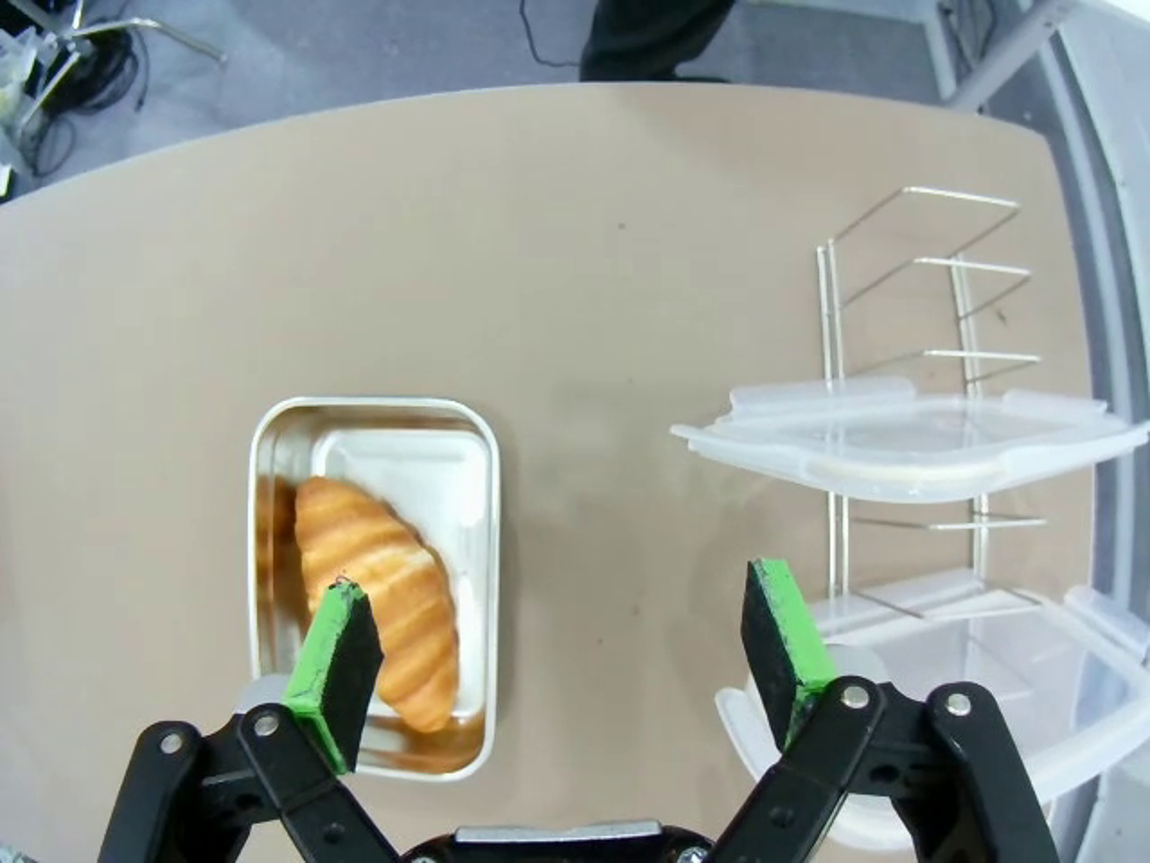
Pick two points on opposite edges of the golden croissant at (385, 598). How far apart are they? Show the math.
Physical span ≈ 13.4 cm
Endpoints: (298, 491), (457, 687)
Apparent span = sqrt((457 - 298)^2 + (687 - 491)^2) = 252 px
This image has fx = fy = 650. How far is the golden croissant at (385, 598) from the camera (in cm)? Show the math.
Distance = focal length * physical span / apparent span = 650 * 13.4 / 252 = 34.6 cm
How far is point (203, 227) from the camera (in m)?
0.364
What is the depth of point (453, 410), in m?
0.297
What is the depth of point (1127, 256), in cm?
111.6
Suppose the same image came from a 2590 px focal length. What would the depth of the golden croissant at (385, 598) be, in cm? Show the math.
Distance = focal length * physical span / apparent span = 2590 * 13.4 / 252 = 137.7 cm
